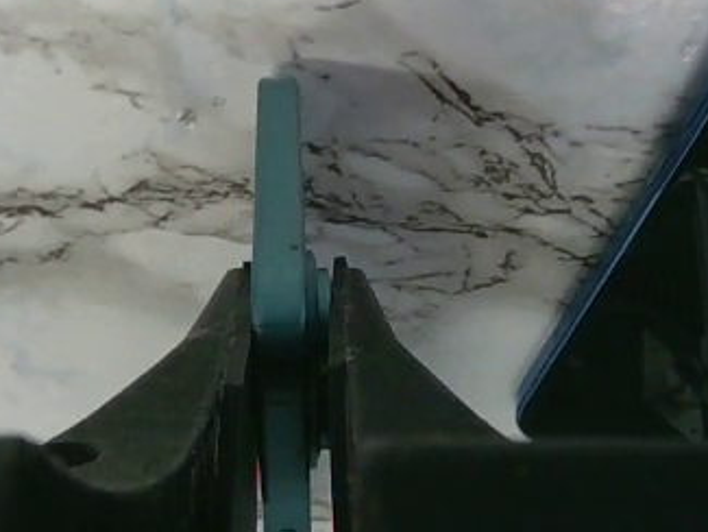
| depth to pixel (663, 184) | 0.16 m. |
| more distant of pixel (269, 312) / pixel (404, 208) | Pixel (404, 208). |
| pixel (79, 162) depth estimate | 0.19 m. |
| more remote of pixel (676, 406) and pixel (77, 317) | Pixel (77, 317). |
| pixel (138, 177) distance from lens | 0.19 m. |
